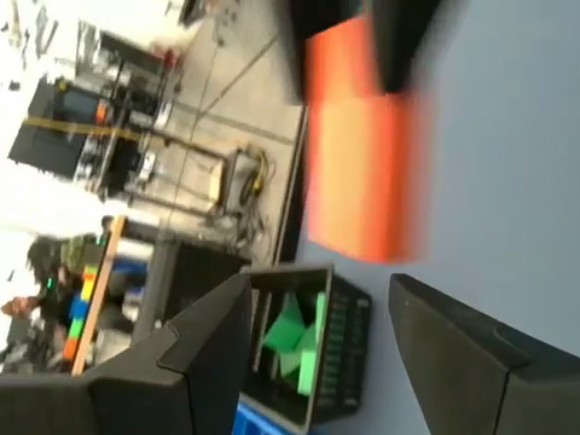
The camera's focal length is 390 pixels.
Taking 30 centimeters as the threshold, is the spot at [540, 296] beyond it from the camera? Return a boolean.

false

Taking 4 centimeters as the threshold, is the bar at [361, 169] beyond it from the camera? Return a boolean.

true

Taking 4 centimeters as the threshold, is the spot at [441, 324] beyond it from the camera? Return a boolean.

true

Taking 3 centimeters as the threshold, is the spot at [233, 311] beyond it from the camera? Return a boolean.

true

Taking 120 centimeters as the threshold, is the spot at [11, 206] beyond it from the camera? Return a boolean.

true

